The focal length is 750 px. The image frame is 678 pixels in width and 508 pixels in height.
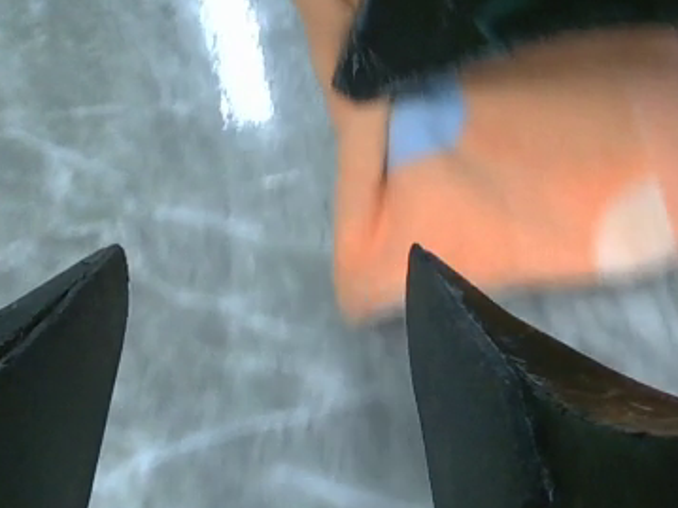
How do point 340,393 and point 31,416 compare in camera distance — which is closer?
point 31,416

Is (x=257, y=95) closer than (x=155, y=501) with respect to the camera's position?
Yes

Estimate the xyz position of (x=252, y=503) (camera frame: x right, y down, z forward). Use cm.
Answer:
(-3.0, 8.5, 26.3)

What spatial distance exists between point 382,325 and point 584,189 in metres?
0.078

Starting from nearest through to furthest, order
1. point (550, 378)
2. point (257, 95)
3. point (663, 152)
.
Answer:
point (550, 378), point (663, 152), point (257, 95)

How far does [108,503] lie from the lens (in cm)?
27.2

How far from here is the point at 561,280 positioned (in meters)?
0.237

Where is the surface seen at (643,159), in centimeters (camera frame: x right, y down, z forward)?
(8.4, -2.7, 21.0)

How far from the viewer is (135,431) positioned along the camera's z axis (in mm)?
267

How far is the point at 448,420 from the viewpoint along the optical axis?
0.365 feet

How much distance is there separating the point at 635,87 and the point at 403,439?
0.429 ft

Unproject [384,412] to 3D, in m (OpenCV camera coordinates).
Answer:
(0.014, 0.052, 0.252)

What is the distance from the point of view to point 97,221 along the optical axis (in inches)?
10.18

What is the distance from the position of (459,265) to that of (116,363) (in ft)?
0.356

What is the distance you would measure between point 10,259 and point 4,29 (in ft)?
0.276

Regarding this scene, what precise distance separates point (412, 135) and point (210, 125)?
0.072 m

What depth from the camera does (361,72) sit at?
215 millimetres

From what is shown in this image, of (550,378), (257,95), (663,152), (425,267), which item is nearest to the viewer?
(550,378)

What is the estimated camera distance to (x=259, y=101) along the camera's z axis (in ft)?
0.801

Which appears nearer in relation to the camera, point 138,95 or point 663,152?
point 663,152

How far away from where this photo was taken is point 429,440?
12.7 cm

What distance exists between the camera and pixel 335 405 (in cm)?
25.4
